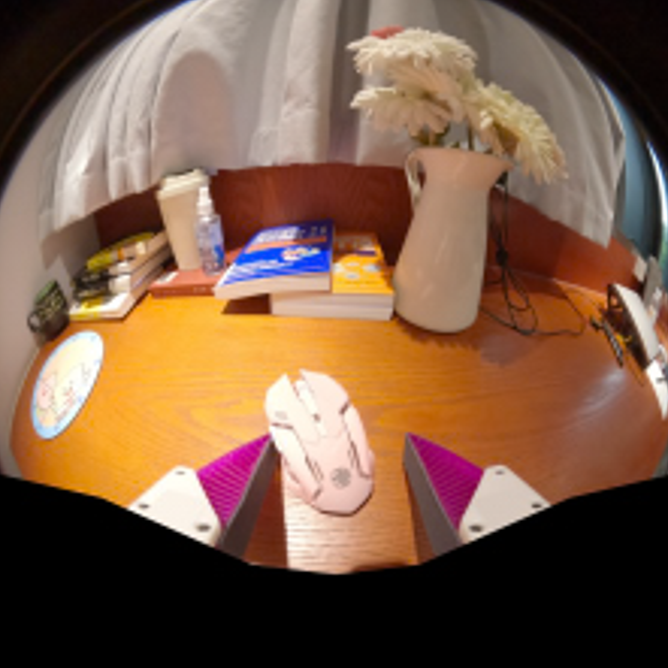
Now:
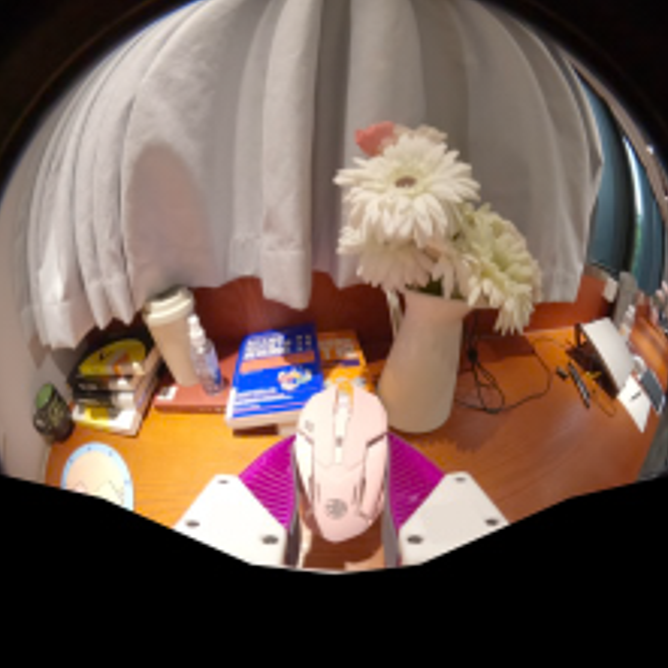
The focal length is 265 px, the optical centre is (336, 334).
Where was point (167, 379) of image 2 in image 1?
[171, 267]
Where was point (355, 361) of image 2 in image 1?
[371, 252]
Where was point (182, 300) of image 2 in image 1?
[197, 176]
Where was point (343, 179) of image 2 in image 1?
[355, 44]
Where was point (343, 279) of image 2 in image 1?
[361, 156]
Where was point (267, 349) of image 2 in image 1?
[278, 235]
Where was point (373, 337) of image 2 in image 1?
[395, 245]
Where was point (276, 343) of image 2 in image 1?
[289, 232]
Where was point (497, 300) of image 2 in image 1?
[509, 125]
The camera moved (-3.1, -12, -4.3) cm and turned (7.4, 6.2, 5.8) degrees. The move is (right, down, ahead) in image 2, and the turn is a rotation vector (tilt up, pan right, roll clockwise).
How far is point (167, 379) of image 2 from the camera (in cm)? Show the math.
Match in image 1: (171, 267)
Lens distortion: too large to triangulate
Depth: about 41.4 cm
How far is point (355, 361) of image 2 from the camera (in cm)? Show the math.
Match in image 1: (371, 252)
Lens distortion: small
Without the rotation = (371, 252) rotated by (-7.4, -6.2, -5.8) degrees = (335, 287)
Parallax in y = 287 - 361 = -74 px
Pixels from centre = 287 - 334 = -47 px
Depth = (focal length * move down - pixels from centre * move ahead) / parallax = (265 * (-12) - (-47) * (-4.3)) / (-74) = (-3180 - 202.1) / (-74) = -3382.1 / (-74) = 45.7 cm
